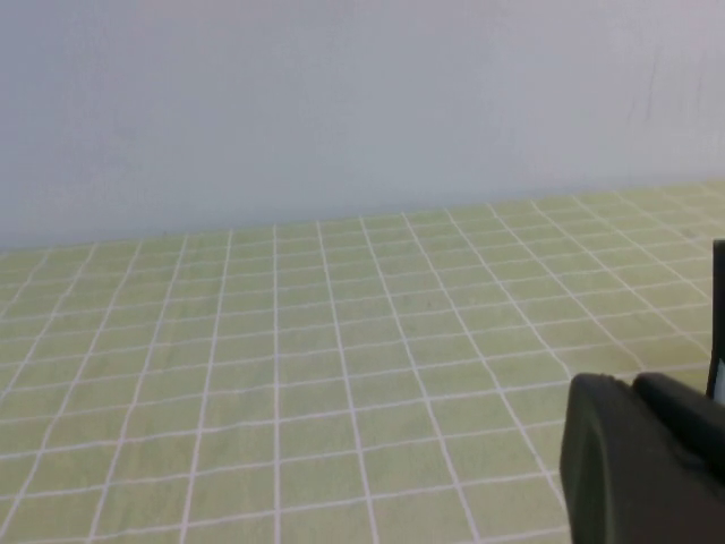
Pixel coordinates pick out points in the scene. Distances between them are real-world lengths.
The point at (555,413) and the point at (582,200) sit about 42.7 cm from each other.
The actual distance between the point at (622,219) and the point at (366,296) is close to 30.3 cm.
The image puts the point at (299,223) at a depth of 80.3 cm.
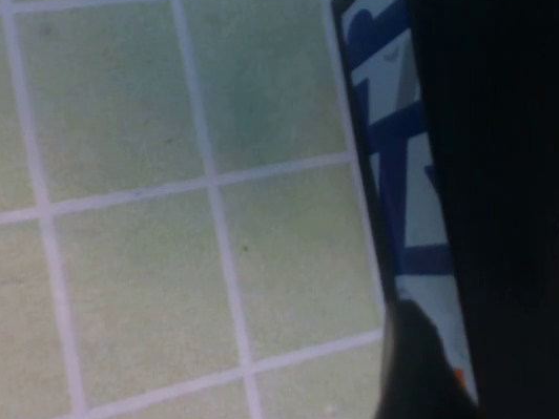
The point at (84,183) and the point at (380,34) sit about 8.1 cm from each other.
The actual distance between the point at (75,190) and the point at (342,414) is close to 8.8 cm.
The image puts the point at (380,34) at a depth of 16.0 cm.
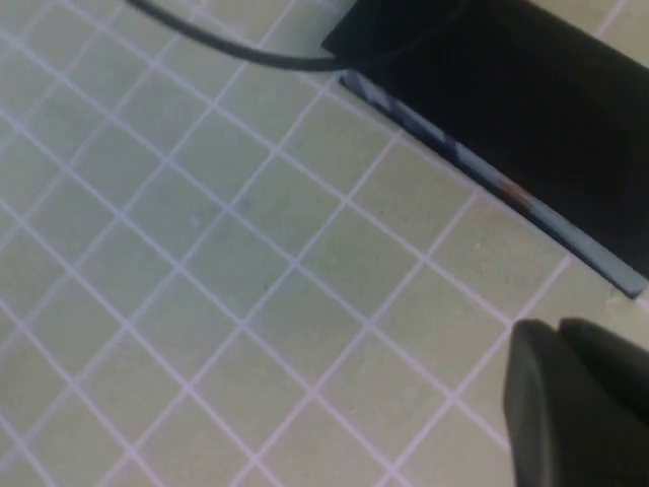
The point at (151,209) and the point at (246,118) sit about 7.1 cm from each other.
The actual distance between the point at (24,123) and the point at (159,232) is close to 12.1 cm.
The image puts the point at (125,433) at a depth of 29.9 cm.
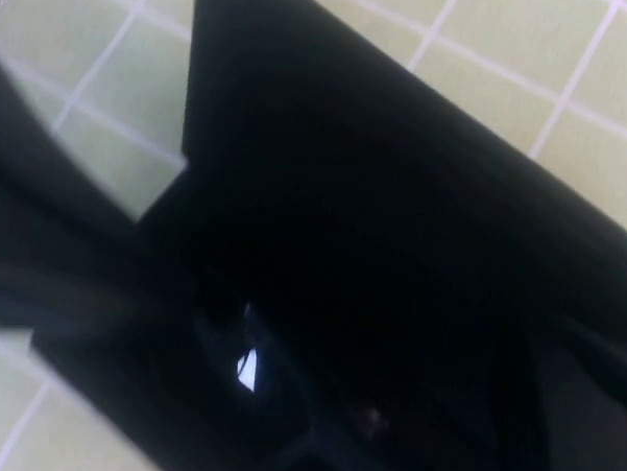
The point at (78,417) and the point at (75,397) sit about 0.6 cm from each other.
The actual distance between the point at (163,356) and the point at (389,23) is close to 13.6 cm.
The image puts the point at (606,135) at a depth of 20.5 cm.
